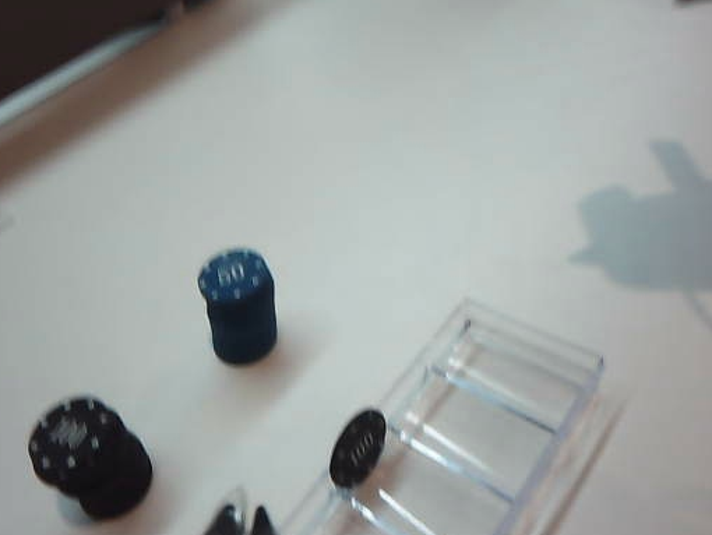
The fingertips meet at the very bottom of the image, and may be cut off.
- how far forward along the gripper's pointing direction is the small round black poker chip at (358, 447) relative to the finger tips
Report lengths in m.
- roughly 0.152 m
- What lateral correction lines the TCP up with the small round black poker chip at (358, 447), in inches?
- right by 1.3 in
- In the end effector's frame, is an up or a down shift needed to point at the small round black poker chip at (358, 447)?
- down
